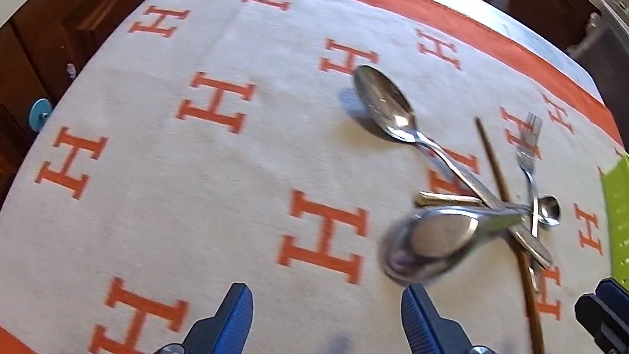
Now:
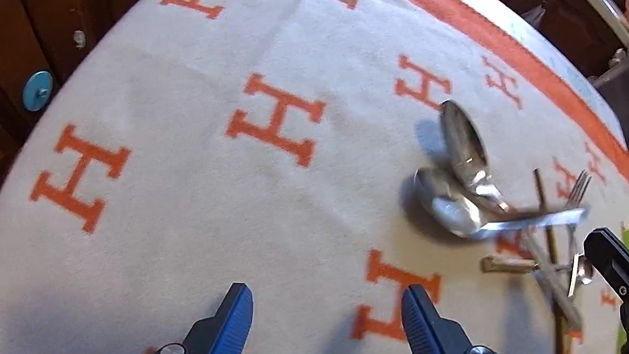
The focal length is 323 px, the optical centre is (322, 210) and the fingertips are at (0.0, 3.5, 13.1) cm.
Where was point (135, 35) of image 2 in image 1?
[108, 58]
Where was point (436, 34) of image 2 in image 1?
[365, 17]
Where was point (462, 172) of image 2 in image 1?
[383, 123]
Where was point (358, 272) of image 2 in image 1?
[282, 209]
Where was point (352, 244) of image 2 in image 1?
[276, 187]
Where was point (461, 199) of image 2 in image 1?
[386, 146]
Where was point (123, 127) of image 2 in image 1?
[101, 123]
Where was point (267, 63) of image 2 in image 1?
[209, 62]
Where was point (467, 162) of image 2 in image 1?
[388, 114]
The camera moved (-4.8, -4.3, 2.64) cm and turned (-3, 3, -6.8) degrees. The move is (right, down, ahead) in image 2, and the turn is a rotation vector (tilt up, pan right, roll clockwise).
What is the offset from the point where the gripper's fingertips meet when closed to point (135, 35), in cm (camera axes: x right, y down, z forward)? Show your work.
Same point in image 1: (108, 58)
Lens distortion: too large to triangulate
Estimated depth ≈ 15.4 cm
Right of the camera ≈ -11.6 cm
Down from the camera ≈ -10.8 cm
From the fingertips = (right, down, depth) − fingertips = (-11.6, -10.8, 15.4) − (0.0, 3.5, 13.1) = (-11.6, -14.3, 2.3) cm
Between the fingers? no
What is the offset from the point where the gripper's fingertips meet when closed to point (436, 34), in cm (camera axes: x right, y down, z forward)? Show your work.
Same point in image 1: (365, 17)
Lens distortion: too large to triangulate
Estimated depth ≈ 23.8 cm
Right of the camera ≈ 9.8 cm
Down from the camera ≈ -15.2 cm
From the fingertips = (right, down, depth) − fingertips = (9.8, -15.2, 23.8) − (0.0, 3.5, 13.1) = (9.8, -18.7, 10.7) cm
Between the fingers? no
